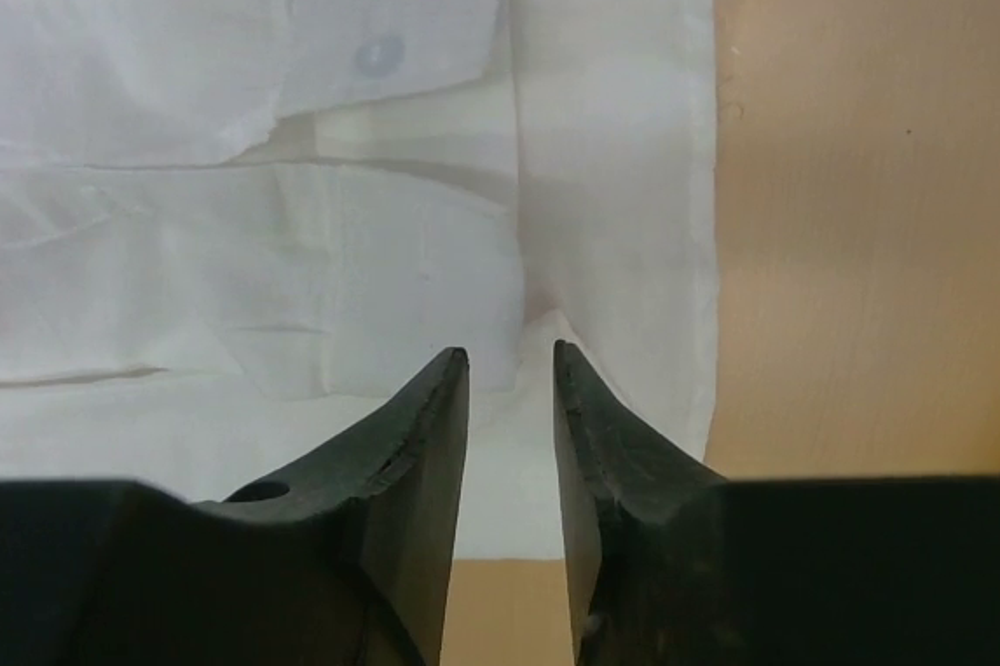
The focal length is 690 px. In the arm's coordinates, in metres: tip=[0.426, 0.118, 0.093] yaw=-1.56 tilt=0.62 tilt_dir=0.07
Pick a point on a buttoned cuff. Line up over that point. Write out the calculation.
Buttoned cuff: pixel (391, 49)
Going straight down, the gripper lands at: (524, 291)
Gap right in the image: about -0.035 m
Gap up in the image: about 0.067 m
Image right, in the arm's axes = (cos(yaw), sin(yaw)) = (cos(-1.56), sin(-1.56)) = (0.011, -1.000)
Image up, in the arm's axes = (-sin(yaw), cos(yaw)) = (1.000, 0.011)
Move = gap right * image right + gap up * image up = -0.035 * (0.011, -1.000) + 0.067 * (1.000, 0.011) = (0.067, 0.036) m
Target = tip + move = (0.426, 0.118) + (0.067, 0.036) = (0.493, 0.154) m
Length of the move = sqrt(0.067^2 + 0.036^2) = 0.076 m
Already lined up (within 0.02 m)? 0.076 >= 0.02, so no
